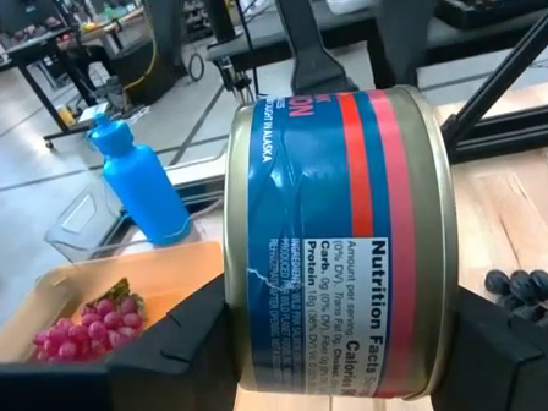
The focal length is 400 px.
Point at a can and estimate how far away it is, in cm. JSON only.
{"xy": [343, 247], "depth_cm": 7.5}
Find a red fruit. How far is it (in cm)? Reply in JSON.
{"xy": [111, 321], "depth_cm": 43.6}
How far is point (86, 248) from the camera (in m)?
0.524
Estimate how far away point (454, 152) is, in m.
0.533
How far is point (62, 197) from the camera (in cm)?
313.0
